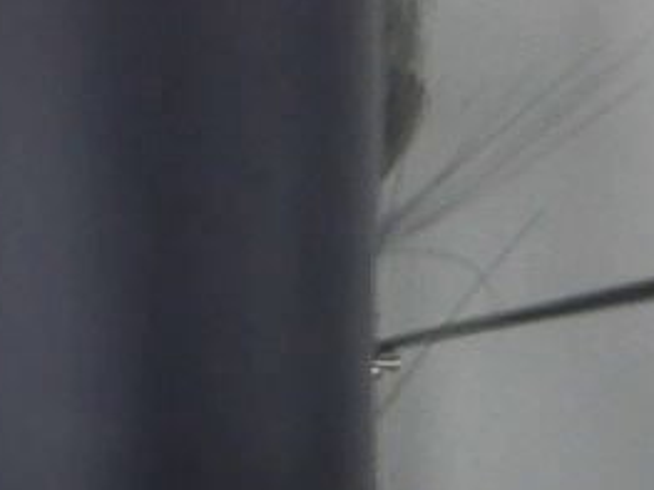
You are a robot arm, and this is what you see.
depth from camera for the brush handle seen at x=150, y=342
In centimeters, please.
10.0 cm
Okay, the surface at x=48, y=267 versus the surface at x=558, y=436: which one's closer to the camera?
The surface at x=48, y=267
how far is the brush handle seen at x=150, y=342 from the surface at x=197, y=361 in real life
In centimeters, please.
0.4 cm
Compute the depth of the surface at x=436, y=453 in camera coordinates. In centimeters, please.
21.3 cm
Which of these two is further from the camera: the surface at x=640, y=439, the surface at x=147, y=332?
The surface at x=640, y=439
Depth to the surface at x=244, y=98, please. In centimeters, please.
10.2 cm
